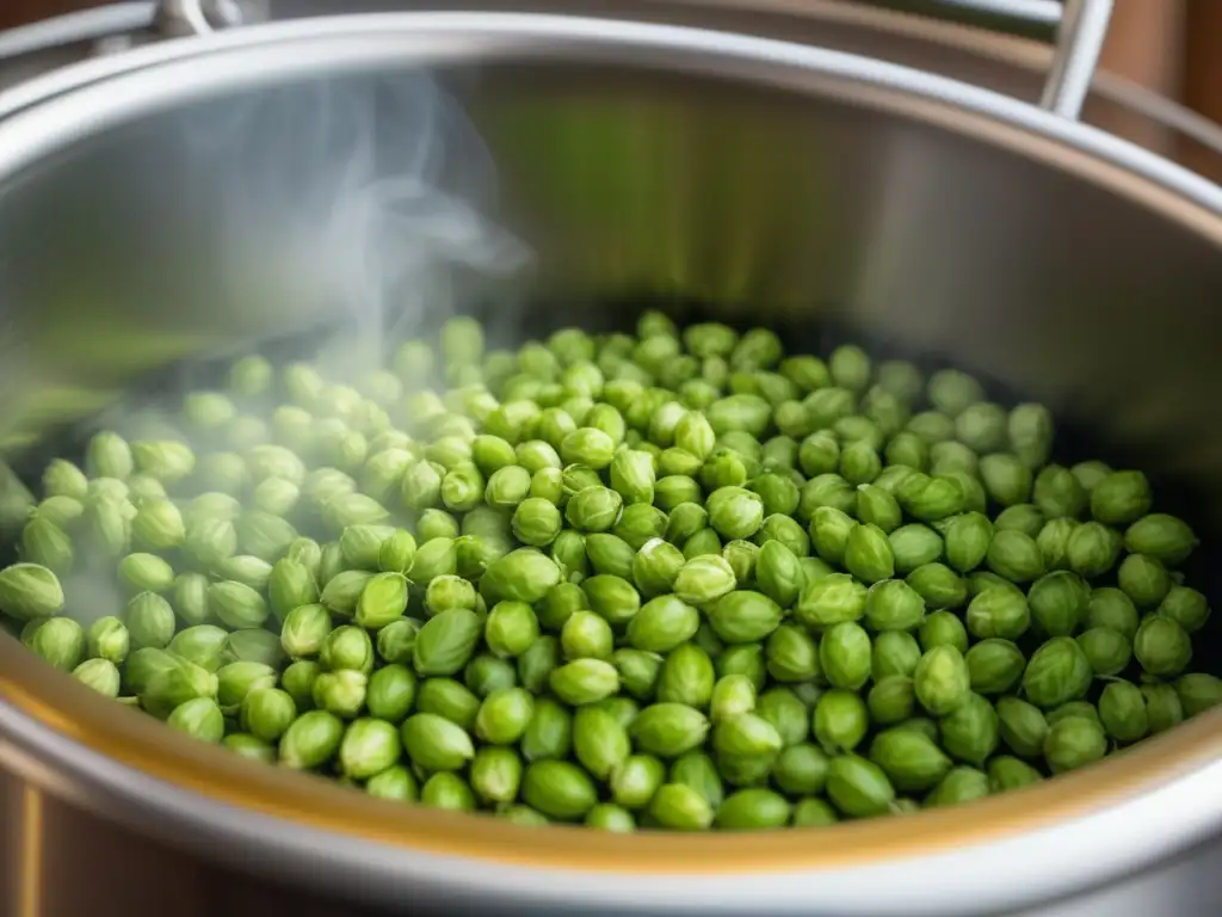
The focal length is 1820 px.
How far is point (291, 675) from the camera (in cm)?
54.9
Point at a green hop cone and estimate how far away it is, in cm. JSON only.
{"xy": [909, 759], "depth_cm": 52.2}
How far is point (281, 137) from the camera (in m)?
0.634
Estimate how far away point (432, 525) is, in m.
0.590
